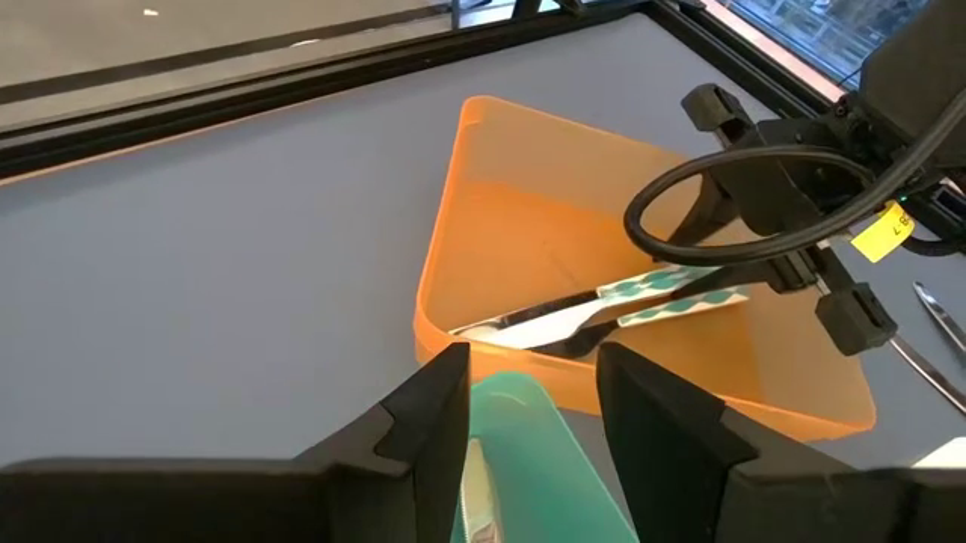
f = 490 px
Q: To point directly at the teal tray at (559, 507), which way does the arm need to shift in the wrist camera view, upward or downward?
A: In the picture, down.
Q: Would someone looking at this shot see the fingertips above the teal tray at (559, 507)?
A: Yes.
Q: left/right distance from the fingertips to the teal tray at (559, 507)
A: My estimate is 0.022 meters right.
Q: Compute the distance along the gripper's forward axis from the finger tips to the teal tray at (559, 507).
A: About 0.077 meters.
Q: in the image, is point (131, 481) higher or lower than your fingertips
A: Point (131, 481) is lower in the image.
